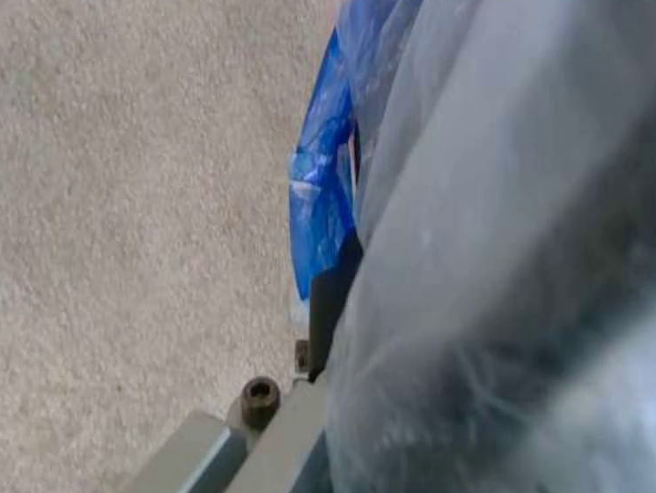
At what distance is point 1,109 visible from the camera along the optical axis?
0.876 feet

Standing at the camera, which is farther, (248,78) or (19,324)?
(248,78)

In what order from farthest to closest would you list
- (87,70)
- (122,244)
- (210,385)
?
(210,385) → (122,244) → (87,70)

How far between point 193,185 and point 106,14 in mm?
104

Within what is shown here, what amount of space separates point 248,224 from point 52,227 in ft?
0.472

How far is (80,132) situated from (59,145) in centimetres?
1.4

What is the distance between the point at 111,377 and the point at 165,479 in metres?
0.295

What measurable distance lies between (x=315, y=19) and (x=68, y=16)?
183mm

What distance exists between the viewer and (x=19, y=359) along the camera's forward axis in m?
0.295

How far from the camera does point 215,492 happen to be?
8.0 centimetres

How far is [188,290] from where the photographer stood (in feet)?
1.153

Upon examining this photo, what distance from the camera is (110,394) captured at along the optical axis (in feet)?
1.088

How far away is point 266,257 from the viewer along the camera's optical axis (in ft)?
1.254

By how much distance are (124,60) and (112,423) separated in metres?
0.208

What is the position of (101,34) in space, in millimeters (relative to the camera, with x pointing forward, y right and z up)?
(287, -152, 106)

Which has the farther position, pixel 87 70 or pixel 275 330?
pixel 275 330

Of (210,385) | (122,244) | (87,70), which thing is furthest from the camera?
(210,385)

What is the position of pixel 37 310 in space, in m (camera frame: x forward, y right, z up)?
(0.296, -0.204, -0.034)

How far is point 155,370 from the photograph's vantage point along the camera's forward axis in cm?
34.8

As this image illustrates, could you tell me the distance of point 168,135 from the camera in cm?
32.1

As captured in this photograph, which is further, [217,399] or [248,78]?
[217,399]

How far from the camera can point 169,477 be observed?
75mm

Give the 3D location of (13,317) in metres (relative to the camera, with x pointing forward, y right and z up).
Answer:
(0.289, -0.216, -0.037)
